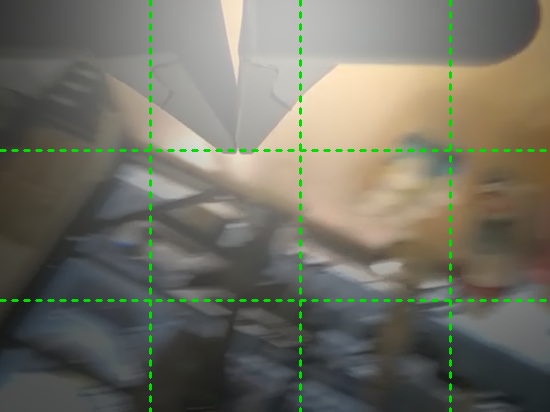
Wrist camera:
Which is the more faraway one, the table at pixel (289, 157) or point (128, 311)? That would be point (128, 311).
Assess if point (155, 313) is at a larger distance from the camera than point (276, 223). Yes.
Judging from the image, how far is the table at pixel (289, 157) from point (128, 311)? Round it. My estimate is 3.3 m.
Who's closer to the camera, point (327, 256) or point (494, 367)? Point (327, 256) is in front.
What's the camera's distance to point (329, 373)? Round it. 2.9 m, roughly.
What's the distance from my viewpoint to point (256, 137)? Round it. Approximately 0.1 m.
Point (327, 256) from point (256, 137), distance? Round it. I'd say 0.8 m.
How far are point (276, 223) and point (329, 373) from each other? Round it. About 2.5 m, straight-line.
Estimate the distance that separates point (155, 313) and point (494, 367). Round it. I get 3.2 m.
